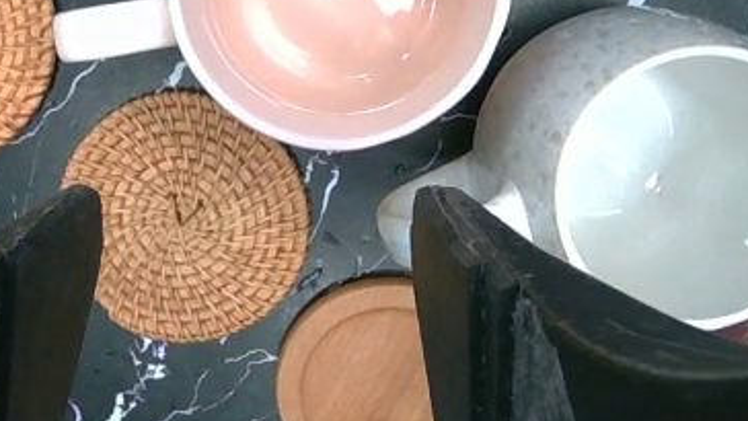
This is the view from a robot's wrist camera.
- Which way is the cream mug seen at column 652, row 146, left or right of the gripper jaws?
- right
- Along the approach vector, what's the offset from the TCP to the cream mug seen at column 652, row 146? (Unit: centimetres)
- about 8.9 cm
